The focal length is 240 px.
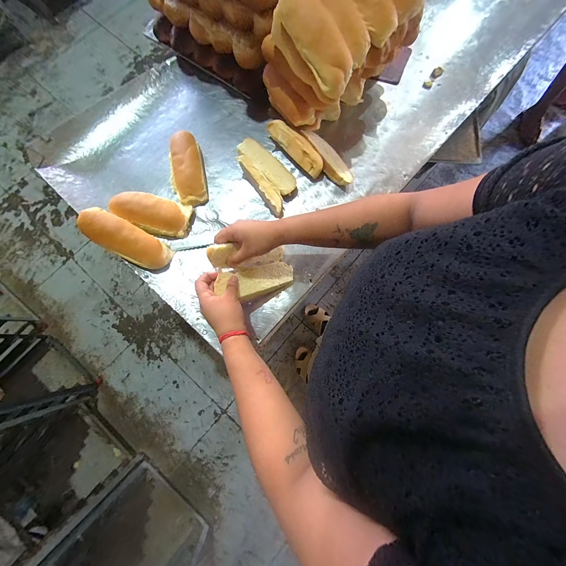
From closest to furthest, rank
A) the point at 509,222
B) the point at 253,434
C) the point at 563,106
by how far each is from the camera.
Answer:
the point at 509,222 → the point at 253,434 → the point at 563,106

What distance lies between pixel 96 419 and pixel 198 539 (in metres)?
0.672

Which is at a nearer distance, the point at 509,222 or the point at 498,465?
the point at 498,465

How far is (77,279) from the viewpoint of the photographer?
1.292m

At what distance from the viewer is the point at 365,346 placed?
197 millimetres

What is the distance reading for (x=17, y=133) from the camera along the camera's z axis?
1441 mm

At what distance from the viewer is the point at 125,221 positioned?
43.1 cm

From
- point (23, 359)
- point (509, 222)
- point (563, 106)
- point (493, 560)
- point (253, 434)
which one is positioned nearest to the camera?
point (493, 560)

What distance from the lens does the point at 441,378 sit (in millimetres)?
147

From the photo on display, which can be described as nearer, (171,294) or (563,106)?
(171,294)

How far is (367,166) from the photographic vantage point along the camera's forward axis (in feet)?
1.709

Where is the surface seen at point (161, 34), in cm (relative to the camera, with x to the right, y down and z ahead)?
(-27.9, -56.9, 54.5)

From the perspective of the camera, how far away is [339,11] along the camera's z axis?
13.87 inches

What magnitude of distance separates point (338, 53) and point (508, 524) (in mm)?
500

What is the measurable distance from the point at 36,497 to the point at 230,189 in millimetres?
1648

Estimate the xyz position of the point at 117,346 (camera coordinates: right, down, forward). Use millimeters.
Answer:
(-856, 328, 1236)

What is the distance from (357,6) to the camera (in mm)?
368

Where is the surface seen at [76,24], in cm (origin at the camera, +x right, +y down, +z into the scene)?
(-143.7, -179.5, 165.5)

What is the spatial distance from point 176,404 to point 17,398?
0.715m

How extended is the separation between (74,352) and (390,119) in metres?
1.655

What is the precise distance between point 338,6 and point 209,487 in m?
1.623

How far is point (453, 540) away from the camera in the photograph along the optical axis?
0.113 meters
